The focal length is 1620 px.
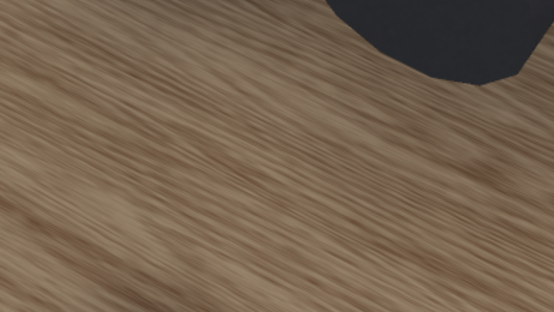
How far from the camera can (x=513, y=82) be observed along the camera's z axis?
0.701 metres

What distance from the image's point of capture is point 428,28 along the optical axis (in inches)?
14.32

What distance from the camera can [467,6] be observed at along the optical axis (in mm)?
349

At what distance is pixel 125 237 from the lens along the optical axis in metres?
0.667
